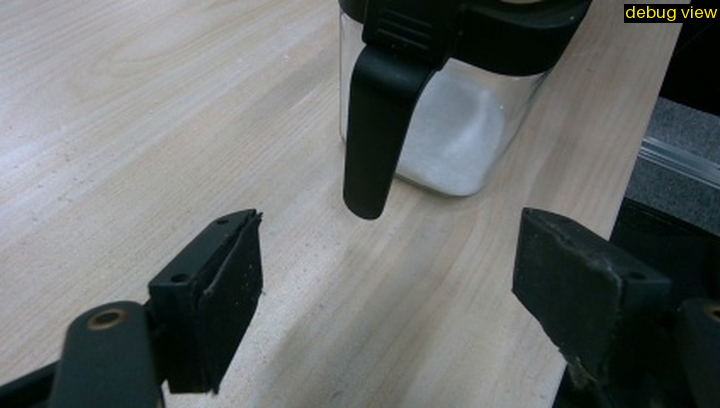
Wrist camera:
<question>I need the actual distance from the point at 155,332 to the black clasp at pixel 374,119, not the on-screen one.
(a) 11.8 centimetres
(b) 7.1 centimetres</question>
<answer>b</answer>
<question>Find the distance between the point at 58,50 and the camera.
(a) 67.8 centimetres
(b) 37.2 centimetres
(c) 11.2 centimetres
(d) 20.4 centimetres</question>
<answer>d</answer>
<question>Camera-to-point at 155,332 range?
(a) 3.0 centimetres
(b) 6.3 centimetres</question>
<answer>b</answer>
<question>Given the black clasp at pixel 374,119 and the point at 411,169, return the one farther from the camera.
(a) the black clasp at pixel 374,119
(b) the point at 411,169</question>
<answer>b</answer>
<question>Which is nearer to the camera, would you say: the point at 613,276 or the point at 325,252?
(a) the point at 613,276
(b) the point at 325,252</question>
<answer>a</answer>
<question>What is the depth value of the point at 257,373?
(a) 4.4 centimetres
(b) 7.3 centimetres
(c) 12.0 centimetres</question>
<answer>c</answer>
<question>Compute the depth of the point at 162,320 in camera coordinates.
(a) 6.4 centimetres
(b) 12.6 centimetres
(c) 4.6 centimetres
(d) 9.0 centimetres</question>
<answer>a</answer>
